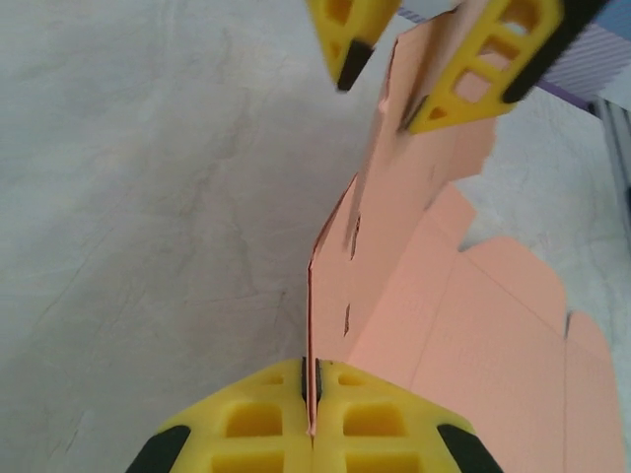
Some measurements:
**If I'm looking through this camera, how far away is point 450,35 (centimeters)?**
13.5 cm

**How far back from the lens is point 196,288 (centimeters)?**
22.5 cm

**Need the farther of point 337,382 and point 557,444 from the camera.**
point 557,444

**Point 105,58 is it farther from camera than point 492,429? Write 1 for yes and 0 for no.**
1

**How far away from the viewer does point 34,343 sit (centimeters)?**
18.4 cm

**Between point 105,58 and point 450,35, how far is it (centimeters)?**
29.1 cm

